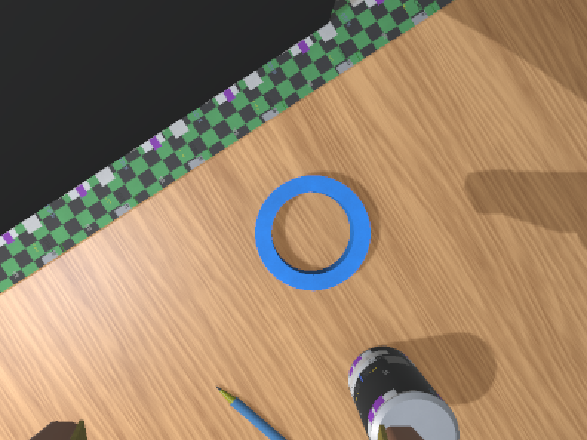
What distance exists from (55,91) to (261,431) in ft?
1.844

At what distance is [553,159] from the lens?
0.495m

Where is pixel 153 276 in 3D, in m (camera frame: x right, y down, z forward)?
(-0.136, 0.055, 0.485)

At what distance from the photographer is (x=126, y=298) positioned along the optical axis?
48.5 centimetres

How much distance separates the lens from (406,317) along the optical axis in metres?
0.496

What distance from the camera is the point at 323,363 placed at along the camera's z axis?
1.625ft

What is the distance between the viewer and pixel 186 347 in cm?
48.9

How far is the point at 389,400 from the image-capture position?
0.378 meters

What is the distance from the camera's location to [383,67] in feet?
1.588

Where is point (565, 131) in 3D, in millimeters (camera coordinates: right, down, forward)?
(261, -85, 494)

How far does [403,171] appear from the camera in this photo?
0.489 meters
